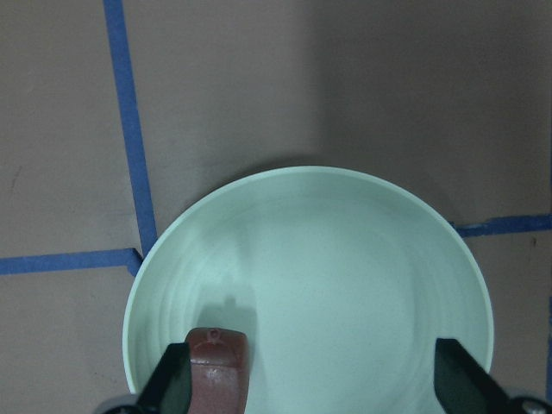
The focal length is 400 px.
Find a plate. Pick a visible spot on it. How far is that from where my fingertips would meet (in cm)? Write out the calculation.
Where the fingertips would meet: pixel (309, 352), depth ≈ 16.0 cm
Plate: pixel (341, 275), depth ≈ 23.0 cm
Ahead = object depth - fingertip depth = 23.0 - 16.0 = 7.0 cm
Right of the fingertips ≈ 2.4 cm
Down from the fingertips ≈ -1.9 cm
Distance = sqrt(ahead^2 + right^2 + down^2) = sqrt(7.0^2 + 2.4^2 + (-1.9)^2) = 7.6 cm
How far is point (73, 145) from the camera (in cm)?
22.0
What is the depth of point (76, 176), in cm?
22.3
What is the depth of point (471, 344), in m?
0.22
